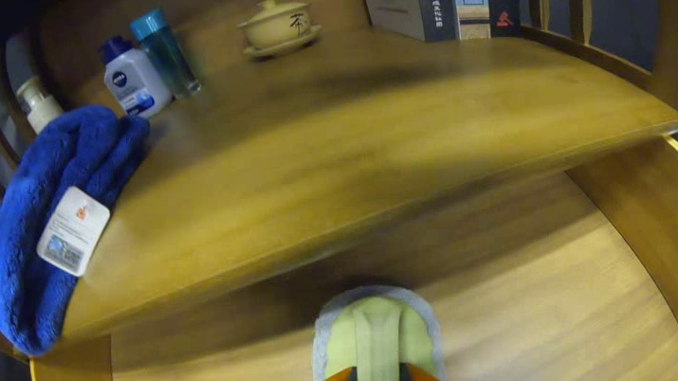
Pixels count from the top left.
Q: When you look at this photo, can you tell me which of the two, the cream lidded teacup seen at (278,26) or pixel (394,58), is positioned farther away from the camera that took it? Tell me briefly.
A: the cream lidded teacup seen at (278,26)
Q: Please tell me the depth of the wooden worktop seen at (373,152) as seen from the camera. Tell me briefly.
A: Estimated at 120 mm.
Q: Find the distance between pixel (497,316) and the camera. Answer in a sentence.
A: I'd estimate 150 mm.
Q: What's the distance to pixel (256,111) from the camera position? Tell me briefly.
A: Roughly 190 mm from the viewpoint.
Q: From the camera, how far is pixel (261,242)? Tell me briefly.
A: Roughly 100 mm.
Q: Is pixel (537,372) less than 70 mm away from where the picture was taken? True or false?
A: false
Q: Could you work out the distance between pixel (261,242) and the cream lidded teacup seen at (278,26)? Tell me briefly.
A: Around 275 mm, point to point.
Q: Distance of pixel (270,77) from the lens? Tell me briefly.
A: Roughly 250 mm from the viewpoint.
